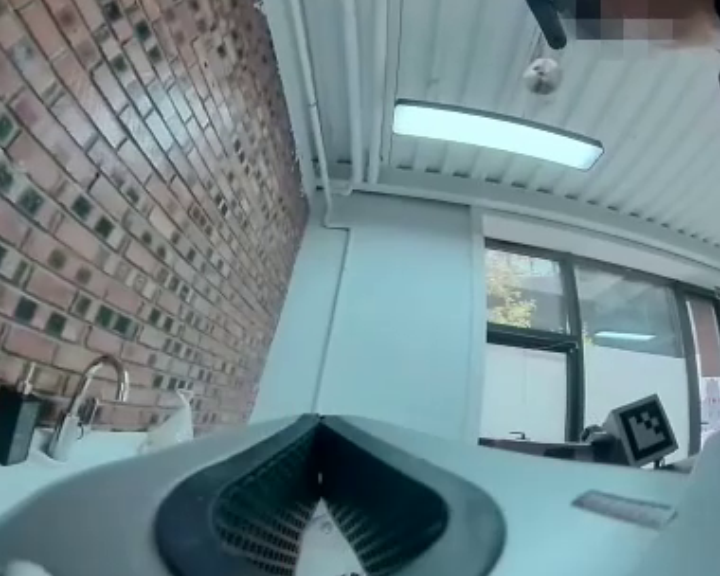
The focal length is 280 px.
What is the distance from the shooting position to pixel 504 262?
2460 mm

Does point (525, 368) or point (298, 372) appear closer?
point (298, 372)

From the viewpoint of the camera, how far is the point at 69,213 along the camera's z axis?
15.34 inches

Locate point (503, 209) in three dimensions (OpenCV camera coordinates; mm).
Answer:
(1174, -624, 2215)

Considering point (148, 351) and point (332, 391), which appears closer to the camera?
point (148, 351)

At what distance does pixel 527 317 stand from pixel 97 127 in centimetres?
275.7

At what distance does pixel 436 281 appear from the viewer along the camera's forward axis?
6.666ft

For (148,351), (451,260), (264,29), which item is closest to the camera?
(148,351)

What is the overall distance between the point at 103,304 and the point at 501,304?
252.1cm

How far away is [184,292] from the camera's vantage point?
84.6 centimetres

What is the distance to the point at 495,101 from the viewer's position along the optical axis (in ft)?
5.266

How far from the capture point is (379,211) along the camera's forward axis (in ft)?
7.451

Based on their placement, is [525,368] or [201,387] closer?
[201,387]

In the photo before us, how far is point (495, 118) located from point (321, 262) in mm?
1437

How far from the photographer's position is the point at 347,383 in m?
1.743

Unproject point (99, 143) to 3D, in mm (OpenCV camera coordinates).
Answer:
(-550, -315, 419)

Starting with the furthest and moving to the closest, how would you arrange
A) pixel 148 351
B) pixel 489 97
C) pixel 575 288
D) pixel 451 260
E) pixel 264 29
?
1. pixel 575 288
2. pixel 451 260
3. pixel 489 97
4. pixel 264 29
5. pixel 148 351

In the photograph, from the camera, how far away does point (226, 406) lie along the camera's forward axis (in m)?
1.287

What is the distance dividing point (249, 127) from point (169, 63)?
1.696 feet

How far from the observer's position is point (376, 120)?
1.635 m

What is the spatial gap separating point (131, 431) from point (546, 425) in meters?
2.537

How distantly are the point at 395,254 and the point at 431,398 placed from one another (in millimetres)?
1020

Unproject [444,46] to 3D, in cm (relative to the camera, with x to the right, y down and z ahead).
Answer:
(53.5, -137.4, 134.2)
